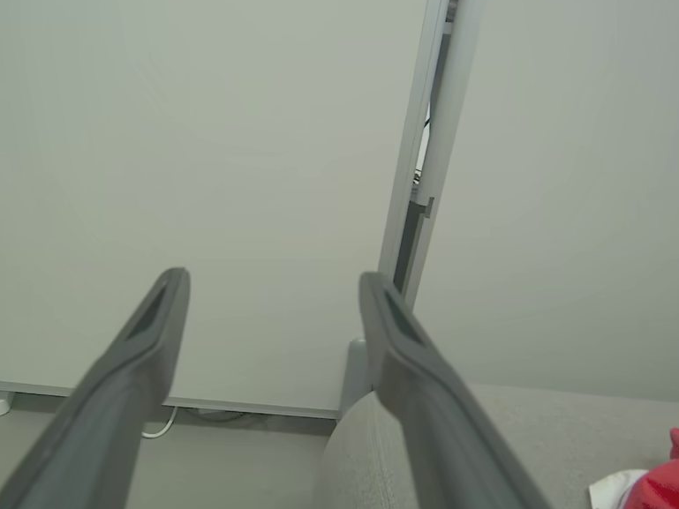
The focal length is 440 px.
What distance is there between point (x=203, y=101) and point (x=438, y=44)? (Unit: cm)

My estimate is 34.4 cm.

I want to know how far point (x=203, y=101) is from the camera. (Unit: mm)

Its depth is about 615 mm.

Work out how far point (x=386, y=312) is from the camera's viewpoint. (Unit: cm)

Roughly 9.7 cm.

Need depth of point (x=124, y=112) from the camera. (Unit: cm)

Roughly 60.6 cm.

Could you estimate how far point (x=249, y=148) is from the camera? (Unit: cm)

It's roughly 64.6 cm from the lens.

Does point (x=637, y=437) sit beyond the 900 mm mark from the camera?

No.

